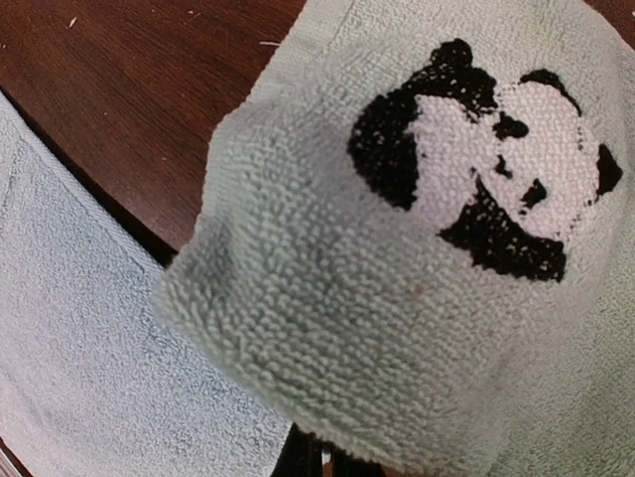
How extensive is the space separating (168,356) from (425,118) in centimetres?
11.3

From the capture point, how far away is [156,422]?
0.386 ft

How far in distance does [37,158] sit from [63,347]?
9.1cm

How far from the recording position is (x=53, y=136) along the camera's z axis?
0.11 meters

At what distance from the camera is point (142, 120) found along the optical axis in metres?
0.10

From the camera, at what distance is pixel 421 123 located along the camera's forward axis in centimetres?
6.4

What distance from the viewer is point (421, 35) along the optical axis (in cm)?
6.8

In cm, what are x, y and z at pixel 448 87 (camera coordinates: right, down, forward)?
(2.8, -3.2, 6.5)

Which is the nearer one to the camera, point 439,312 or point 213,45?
point 439,312

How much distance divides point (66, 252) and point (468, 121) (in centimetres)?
15.2

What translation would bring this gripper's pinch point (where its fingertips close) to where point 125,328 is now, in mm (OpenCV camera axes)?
(-79, -19, 21)

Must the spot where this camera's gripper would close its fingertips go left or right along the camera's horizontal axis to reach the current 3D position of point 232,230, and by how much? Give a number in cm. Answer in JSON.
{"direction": "left", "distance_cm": 1.7}

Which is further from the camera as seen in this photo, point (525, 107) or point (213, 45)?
point (213, 45)

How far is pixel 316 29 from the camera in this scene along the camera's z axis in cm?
8.1

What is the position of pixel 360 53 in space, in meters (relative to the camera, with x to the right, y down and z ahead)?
(0.009, -0.043, 0.070)

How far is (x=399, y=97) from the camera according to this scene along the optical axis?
2.56 inches

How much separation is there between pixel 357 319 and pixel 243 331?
0.054 feet

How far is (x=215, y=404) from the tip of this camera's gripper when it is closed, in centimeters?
4.5

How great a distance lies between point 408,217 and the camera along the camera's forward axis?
0.06 meters

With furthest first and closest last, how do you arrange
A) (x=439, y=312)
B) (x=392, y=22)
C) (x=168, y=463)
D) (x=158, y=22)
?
(x=168, y=463) > (x=158, y=22) > (x=392, y=22) > (x=439, y=312)

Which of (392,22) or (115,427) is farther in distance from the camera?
(115,427)

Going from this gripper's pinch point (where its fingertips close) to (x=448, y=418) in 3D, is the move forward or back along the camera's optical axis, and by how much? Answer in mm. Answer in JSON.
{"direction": "back", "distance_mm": 42}

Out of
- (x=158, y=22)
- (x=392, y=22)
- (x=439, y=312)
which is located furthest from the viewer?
(x=158, y=22)

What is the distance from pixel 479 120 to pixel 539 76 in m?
0.02

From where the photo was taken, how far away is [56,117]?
10.9 centimetres

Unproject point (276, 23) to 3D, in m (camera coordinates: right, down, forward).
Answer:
(-0.014, -0.064, 0.087)
